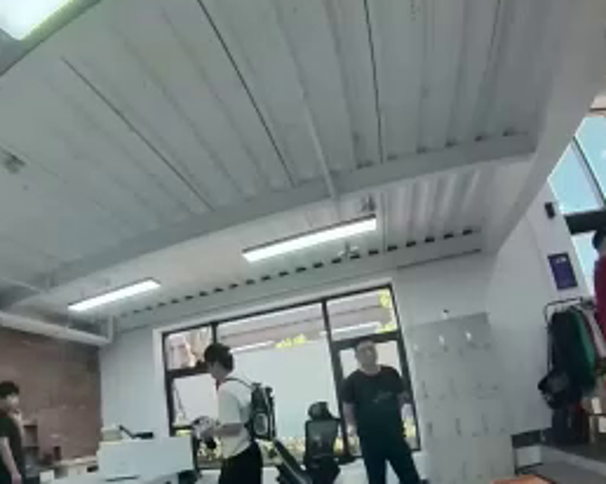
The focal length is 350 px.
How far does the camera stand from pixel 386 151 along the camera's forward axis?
279.9 cm

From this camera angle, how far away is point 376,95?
7.508 ft

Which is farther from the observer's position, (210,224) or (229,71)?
(210,224)

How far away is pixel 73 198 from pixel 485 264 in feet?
14.628

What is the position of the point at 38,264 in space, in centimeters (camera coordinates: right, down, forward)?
(-270.4, 10.3, 307.9)

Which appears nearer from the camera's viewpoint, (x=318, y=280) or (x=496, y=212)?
(x=496, y=212)

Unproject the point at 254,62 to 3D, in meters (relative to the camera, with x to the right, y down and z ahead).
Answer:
(-0.236, -0.988, 1.914)

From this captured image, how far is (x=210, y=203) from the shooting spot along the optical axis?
2977 mm

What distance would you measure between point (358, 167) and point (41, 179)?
2.383m

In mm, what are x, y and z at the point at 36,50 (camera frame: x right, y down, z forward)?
(-1073, -891, 1241)

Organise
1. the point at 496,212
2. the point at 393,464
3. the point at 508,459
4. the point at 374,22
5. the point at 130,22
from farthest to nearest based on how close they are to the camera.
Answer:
the point at 496,212, the point at 508,459, the point at 393,464, the point at 374,22, the point at 130,22

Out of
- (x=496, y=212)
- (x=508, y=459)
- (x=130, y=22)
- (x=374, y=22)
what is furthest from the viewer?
(x=496, y=212)

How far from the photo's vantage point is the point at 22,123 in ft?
5.706

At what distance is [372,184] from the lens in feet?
9.282

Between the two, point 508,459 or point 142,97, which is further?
point 508,459

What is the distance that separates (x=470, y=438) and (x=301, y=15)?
375.0 cm

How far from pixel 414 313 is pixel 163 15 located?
3.896 meters

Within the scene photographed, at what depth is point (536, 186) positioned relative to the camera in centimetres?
304.4

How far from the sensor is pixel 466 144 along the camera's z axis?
2799 mm

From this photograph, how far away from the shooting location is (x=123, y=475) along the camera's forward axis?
176.2 cm

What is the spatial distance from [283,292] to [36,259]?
2978mm

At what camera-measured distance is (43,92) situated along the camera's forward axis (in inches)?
64.66

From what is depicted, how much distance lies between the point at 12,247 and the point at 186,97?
229.9 centimetres
